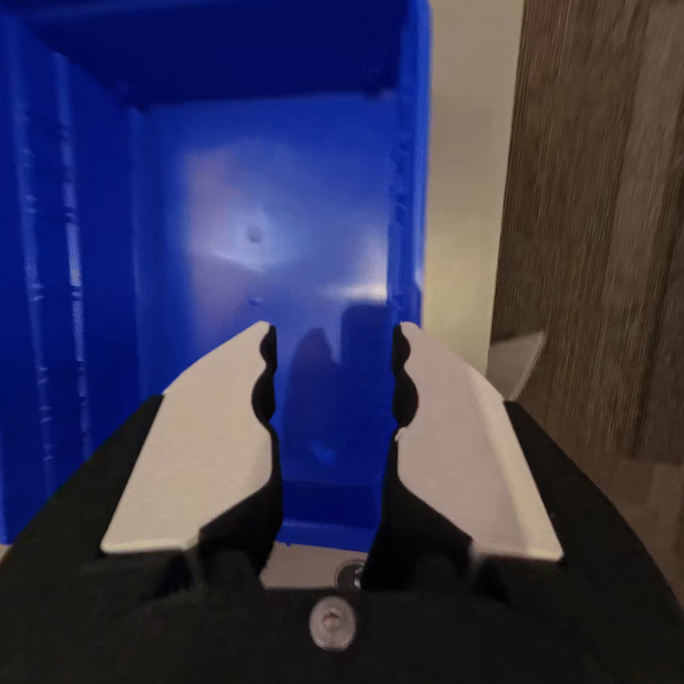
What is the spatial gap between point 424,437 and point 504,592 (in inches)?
1.23

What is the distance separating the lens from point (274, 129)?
0.260 meters

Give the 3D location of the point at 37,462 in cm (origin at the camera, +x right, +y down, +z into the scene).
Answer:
(-17.2, 6.8, 21.1)

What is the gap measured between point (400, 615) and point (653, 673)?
0.105 ft

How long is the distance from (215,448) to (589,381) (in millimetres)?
1072

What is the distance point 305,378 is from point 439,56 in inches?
8.65

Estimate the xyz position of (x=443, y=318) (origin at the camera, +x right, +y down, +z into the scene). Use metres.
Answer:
(0.066, -0.015, 0.258)

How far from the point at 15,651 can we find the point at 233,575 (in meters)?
0.027

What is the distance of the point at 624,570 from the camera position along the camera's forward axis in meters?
0.059

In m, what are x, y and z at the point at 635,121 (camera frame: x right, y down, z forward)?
(0.647, -0.485, 0.890)

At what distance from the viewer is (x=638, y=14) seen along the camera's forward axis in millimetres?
872

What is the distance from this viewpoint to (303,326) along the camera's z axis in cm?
26.9

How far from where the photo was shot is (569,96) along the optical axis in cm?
90.3

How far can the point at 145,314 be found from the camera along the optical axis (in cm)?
28.3

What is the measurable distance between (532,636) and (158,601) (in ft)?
0.158

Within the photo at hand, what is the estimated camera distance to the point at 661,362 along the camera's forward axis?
0.923m

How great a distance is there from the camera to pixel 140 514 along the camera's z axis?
0.209ft

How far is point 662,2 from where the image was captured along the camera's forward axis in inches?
34.06
